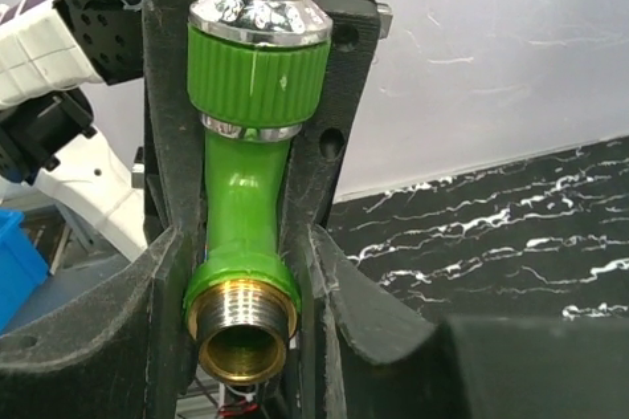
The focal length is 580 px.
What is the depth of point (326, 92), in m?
0.178
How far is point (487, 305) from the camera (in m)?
0.614
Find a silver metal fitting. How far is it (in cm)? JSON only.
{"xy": [254, 12], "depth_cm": 14.1}
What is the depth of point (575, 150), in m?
0.758
